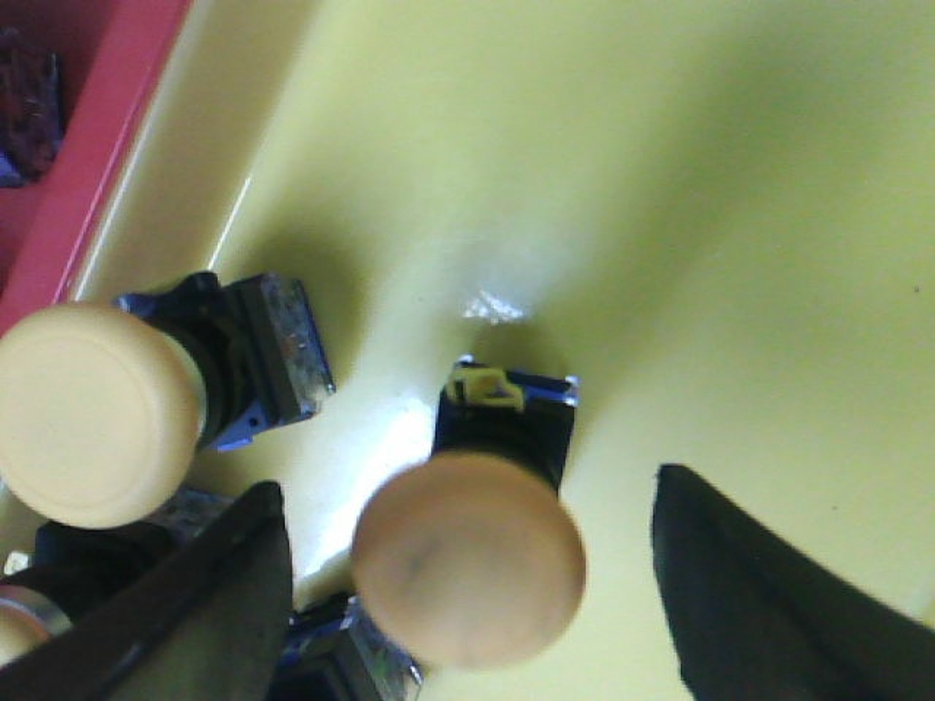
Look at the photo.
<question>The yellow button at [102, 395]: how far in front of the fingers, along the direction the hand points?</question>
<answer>6 millimetres</answer>
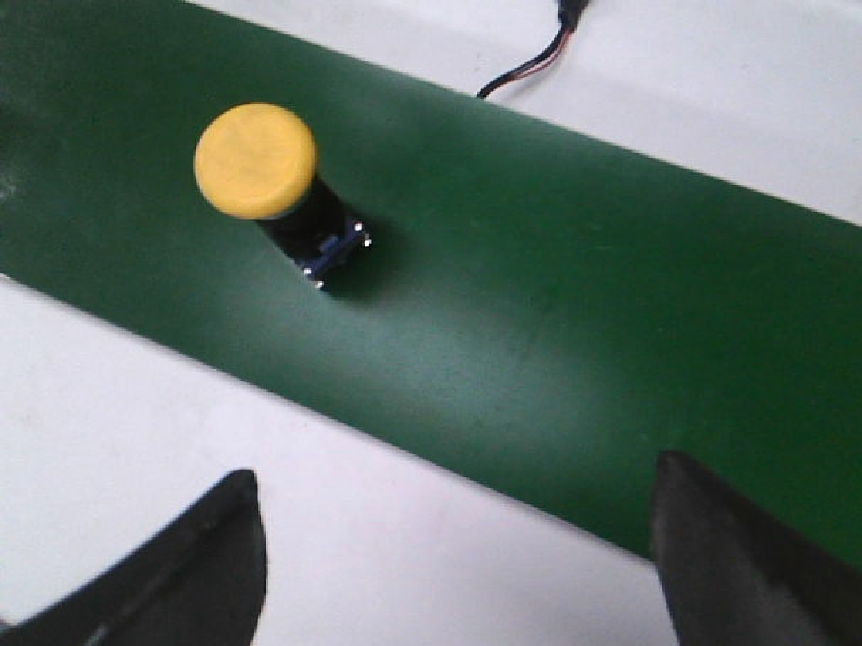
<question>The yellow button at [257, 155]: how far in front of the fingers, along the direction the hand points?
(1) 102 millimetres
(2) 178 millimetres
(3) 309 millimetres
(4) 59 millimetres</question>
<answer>1</answer>
